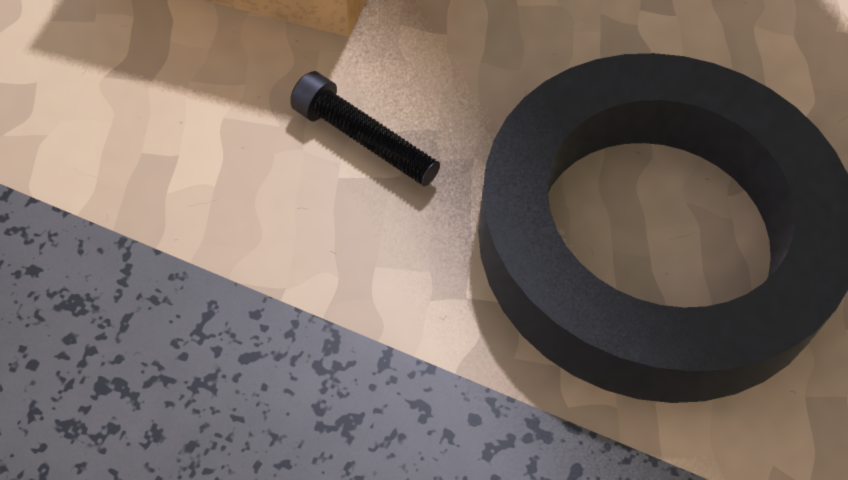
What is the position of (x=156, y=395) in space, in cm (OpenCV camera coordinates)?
(-8.0, 4.6, 30.4)

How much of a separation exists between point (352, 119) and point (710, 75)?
120mm

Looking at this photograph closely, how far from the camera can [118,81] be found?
36.5cm

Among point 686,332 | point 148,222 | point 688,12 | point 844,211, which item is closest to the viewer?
point 686,332

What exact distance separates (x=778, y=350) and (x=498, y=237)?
86 millimetres

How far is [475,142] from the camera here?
1.163ft

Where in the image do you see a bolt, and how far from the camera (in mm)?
(360, 127), 342 mm

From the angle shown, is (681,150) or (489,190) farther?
(681,150)

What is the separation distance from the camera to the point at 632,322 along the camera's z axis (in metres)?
0.294

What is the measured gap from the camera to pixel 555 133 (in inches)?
12.89

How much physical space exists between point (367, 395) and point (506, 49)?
0.473 ft

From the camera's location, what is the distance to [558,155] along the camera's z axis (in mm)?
330

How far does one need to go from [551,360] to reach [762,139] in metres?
0.099

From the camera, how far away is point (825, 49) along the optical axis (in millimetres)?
379

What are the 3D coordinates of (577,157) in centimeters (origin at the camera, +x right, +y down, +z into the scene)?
(5.2, -2.8, 34.9)

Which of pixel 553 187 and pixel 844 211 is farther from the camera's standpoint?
pixel 553 187

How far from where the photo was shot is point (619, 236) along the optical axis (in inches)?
13.24

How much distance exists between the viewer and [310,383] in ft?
1.008
